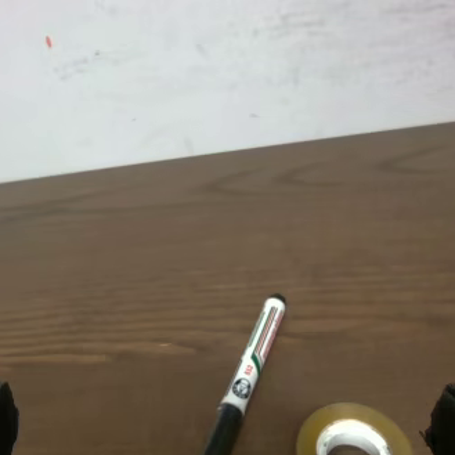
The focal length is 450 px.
fingertips → the black-capped white marker at pixel x=244, y=385: 0.181 metres
